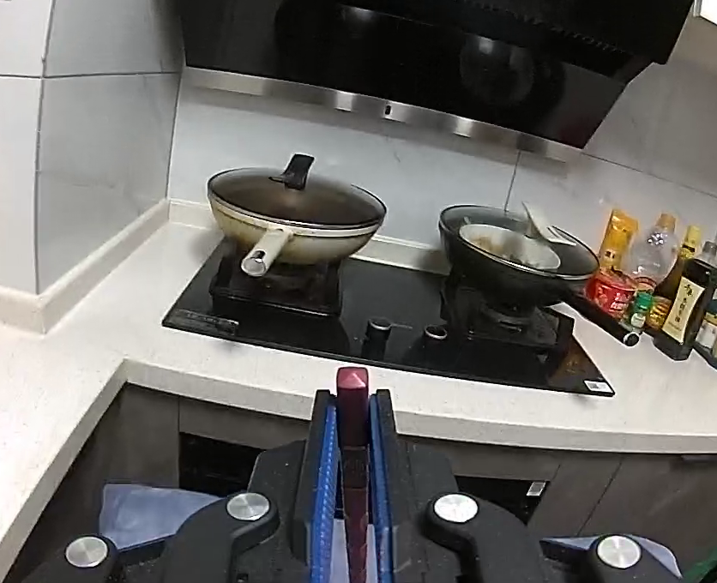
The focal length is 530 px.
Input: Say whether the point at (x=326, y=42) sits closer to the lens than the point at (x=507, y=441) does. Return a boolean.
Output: False
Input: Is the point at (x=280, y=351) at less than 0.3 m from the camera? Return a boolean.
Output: False
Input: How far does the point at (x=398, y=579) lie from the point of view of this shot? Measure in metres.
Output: 0.065 m.
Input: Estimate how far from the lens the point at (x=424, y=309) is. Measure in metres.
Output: 1.027 m.
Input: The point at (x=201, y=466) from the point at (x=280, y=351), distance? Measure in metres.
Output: 0.227 m.
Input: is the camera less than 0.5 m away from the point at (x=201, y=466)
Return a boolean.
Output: False
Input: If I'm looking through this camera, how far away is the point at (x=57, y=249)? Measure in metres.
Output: 0.689 m.
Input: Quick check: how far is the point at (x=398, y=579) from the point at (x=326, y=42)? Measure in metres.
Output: 1.023 m.
